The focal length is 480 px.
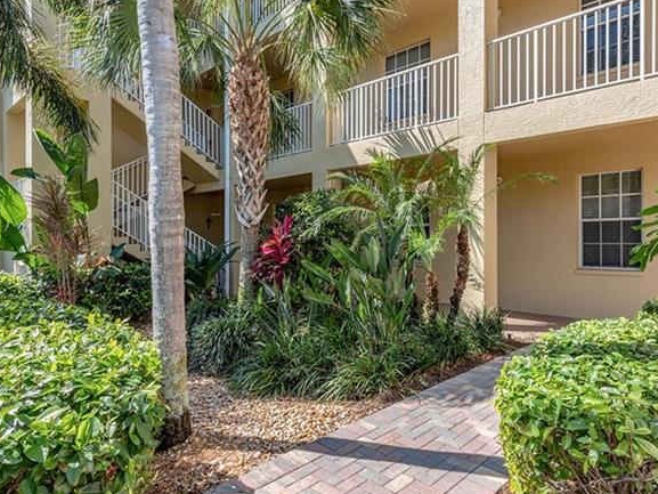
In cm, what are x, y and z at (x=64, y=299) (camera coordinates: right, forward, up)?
(-459, 833, -88)

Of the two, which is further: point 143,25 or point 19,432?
point 143,25

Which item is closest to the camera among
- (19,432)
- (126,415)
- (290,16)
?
(19,432)

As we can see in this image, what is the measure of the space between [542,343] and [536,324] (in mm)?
6008

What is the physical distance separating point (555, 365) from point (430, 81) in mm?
7482

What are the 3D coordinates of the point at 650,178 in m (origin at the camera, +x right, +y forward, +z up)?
(6.10, 8.95, 1.33)

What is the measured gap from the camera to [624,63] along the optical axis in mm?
8644

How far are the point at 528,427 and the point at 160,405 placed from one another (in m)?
2.14

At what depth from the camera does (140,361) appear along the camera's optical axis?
3.25 metres

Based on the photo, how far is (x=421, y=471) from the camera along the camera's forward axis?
393cm

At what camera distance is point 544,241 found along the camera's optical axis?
10468 millimetres

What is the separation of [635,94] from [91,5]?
24.8 ft

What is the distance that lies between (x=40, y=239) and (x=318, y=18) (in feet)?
19.4

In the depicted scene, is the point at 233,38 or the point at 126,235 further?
the point at 126,235

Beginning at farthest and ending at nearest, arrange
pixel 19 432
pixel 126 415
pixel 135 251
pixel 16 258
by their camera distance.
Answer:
pixel 135 251 → pixel 16 258 → pixel 126 415 → pixel 19 432

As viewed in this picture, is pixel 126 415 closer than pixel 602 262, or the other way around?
pixel 126 415

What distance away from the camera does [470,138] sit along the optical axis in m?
8.25

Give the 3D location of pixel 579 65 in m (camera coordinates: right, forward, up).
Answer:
(4.91, 9.12, 3.58)

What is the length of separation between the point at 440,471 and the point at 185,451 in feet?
7.22

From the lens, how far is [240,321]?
23.2 ft

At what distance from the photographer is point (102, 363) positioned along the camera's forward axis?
305cm

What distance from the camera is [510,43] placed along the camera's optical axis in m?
8.21

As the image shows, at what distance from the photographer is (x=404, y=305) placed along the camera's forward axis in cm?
659
